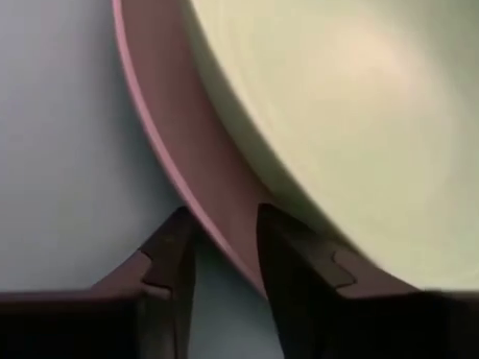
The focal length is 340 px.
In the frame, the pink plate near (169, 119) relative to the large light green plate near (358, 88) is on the left.
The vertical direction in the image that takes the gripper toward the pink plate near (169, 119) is up.
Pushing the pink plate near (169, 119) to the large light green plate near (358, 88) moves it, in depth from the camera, farther
